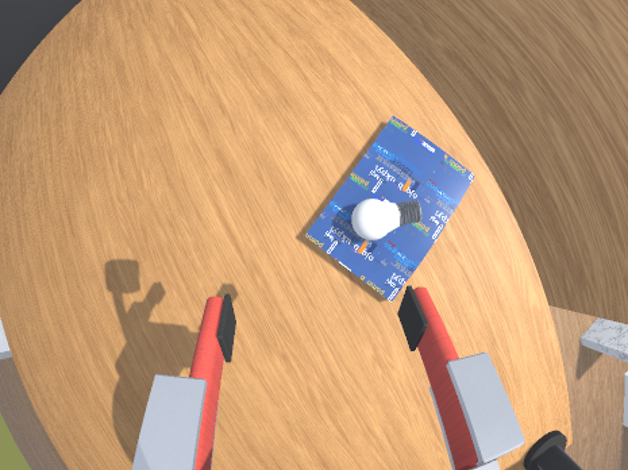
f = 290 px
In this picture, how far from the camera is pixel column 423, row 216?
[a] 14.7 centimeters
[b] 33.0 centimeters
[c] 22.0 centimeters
[b]

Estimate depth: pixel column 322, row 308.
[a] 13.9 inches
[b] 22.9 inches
[a]

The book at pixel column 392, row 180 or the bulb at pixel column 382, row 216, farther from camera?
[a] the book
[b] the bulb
[a]

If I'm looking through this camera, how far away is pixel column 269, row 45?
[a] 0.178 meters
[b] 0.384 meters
[b]

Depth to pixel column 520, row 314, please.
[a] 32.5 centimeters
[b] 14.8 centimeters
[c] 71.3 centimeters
[a]

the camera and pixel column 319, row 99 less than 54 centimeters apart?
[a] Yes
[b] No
[a]

